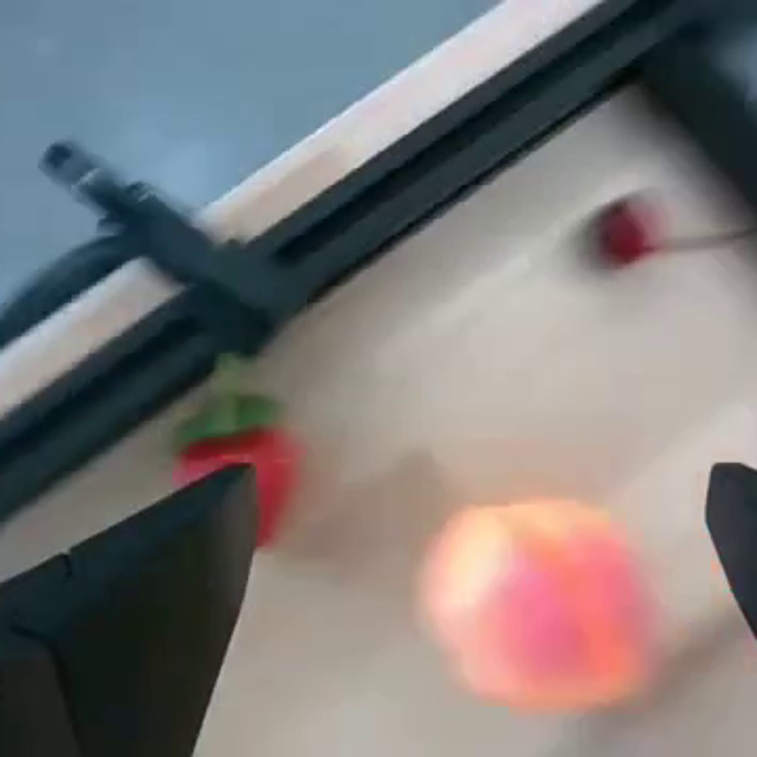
**aim check on the peach at 537,600, tolerance 2 cm
Format: JSON**
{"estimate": false}

**How far into the scene is the peach at 537,600, counting from the camera? Give it in centimeters. Format: JSON**
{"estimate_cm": 15.3}

